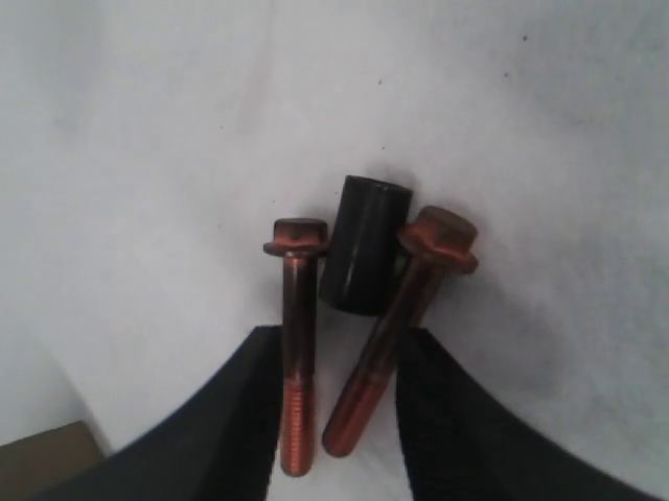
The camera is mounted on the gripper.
Say the depth of the loose sleeve.
Answer: Maybe 0.126 m.
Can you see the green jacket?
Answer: Nope.
Between the spot at (428, 195) and the spot at (651, 372), which is further from where the shot was taken?
Answer: Farther: the spot at (428, 195)
From where the camera stands, is the white worktop at (136, 158) or the spot at (635, 400) closer?
Answer: That would be the spot at (635, 400).
What distance is the spot at (89, 349) from the camera at?
Answer: The camera is 0.209 m from the spot at (89, 349).
need distance the spot at (256, 143) to the bolt at (298, 334)
Answer: I get 0.062 m.
